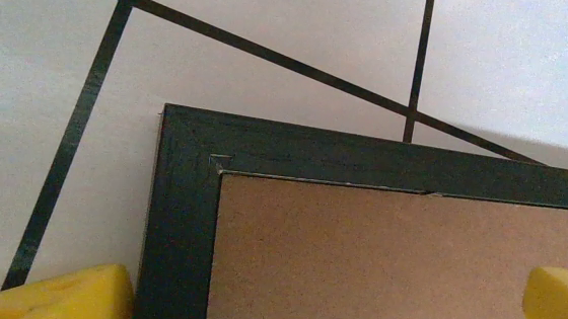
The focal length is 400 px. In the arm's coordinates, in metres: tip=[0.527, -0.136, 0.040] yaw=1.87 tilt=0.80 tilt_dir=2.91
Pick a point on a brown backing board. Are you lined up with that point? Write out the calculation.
Brown backing board: at (341, 284)
Spot straight below the gripper: (289, 275)
Error right in the picture ≈ 0.017 m
Error up in the picture ≈ -0.003 m
Picture right, in the arm's axes = (cos(yaw), sin(yaw)) = (cos(1.87), sin(1.87)) = (-0.295, 0.956)
Picture up, in the arm's axes = (-sin(yaw), cos(yaw)) = (-0.956, -0.295)
Move = error right * picture right + error up * picture up = 0.017 * (-0.295, 0.956) + (-0.003) * (-0.956, -0.295) = (-0.002, 0.017) m
Goal = tip + move = (0.527, -0.136) + (-0.002, 0.017) = (0.525, -0.119) m
Length of the move = sqrt((-0.002)^2 + 0.017^2) = 0.017 m
Lined up (within 0.02 m)? 0.017 < 0.02, so yes
